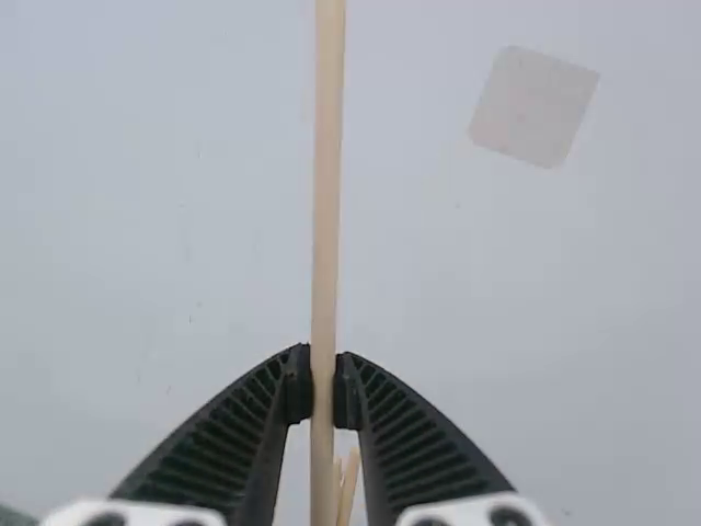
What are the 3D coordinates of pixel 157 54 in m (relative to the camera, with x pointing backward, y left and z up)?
(-0.290, 0.108, 0.117)

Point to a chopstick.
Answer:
(325,163)

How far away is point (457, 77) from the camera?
270 millimetres

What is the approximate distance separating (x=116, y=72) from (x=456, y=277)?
0.757ft

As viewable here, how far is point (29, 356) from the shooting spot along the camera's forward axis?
0.332 m

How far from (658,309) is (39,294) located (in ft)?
1.223

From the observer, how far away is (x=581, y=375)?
0.280 metres

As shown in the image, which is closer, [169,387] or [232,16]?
[232,16]

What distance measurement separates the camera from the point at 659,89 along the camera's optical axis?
25.9 centimetres

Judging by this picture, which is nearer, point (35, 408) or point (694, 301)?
point (694, 301)

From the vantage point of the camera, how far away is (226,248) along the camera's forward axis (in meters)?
0.300

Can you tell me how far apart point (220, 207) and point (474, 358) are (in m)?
0.173

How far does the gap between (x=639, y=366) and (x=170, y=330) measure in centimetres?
27.6

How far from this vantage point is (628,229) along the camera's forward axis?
0.884ft

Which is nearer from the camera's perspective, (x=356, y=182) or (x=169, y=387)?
(x=356, y=182)

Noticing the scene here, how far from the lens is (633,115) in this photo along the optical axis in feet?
0.858

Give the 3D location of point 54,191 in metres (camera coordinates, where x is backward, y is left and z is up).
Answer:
(-0.311, 0.180, 0.041)

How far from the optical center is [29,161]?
0.310m
